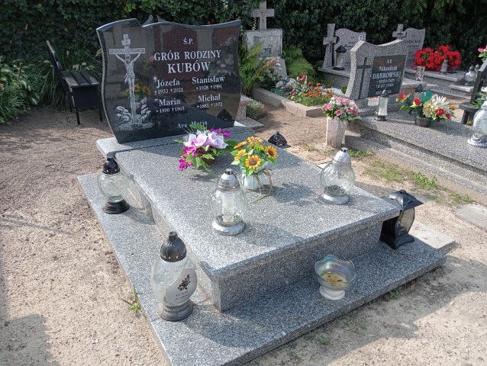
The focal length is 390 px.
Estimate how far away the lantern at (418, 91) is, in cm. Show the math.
Endpoints: (422, 85), (408, 112)
Real size ≈ 30.9 cm
Size in the image = √((422 - 408)² + (112 - 85)²) = 30 px
Depth = focal length · real size / size in the image = 390 · 30.9 / 30 = 401.7 cm
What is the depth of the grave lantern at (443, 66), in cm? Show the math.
Endpoints: (445, 59), (443, 73)
Real size ≈ 24.4 cm
Size in the image = √((445 - 443)² + (73 - 59)²) = 14 px
Depth = focal length · real size / size in the image = 390 · 24.4 / 14 = 679.7 cm
